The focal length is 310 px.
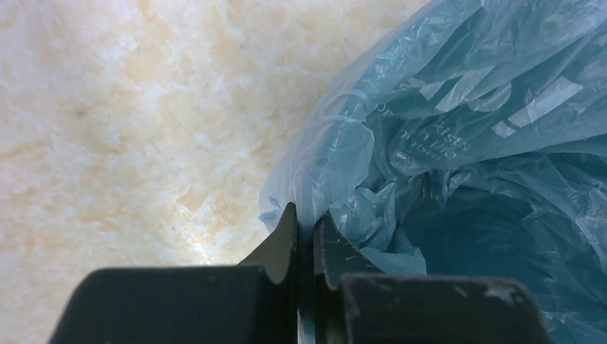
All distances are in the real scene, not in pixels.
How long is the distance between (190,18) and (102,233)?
29.2 cm

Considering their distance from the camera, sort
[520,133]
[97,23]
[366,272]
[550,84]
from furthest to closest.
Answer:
[97,23]
[520,133]
[550,84]
[366,272]

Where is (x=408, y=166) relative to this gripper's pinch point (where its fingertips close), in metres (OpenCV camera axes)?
(0.078, -0.024, 0.092)

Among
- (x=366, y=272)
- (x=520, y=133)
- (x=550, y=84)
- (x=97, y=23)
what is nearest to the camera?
(x=366, y=272)

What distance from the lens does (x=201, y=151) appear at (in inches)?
15.33

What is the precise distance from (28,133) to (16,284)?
0.193 meters

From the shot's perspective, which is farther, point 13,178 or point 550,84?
point 13,178

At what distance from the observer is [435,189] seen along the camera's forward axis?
10.77 inches

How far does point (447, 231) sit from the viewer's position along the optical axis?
26.8cm

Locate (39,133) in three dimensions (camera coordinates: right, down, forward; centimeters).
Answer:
(-33.1, -4.7, 37.5)

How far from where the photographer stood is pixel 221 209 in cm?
39.8

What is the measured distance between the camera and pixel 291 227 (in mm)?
109

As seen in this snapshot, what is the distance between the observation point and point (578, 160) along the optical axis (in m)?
0.228

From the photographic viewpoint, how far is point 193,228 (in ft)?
1.308

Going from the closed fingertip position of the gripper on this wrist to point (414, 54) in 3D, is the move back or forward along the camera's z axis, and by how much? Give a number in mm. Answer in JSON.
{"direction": "back", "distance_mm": 21}

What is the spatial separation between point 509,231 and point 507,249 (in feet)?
0.048

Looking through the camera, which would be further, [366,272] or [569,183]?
[569,183]

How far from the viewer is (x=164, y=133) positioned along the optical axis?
1.261 feet

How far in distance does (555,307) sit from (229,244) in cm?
33.6

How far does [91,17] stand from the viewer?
0.365m

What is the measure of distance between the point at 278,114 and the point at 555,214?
0.969 feet

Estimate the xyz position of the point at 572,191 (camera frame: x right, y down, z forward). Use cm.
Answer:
(19.7, 1.5, 22.8)

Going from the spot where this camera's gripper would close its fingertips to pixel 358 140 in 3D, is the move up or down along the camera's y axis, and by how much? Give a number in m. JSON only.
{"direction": "up", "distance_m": 0.032}

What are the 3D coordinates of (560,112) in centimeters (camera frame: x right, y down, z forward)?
(16.2, -3.8, 19.6)

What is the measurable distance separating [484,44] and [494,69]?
0.89 inches

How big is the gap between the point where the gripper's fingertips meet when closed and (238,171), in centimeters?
26.2
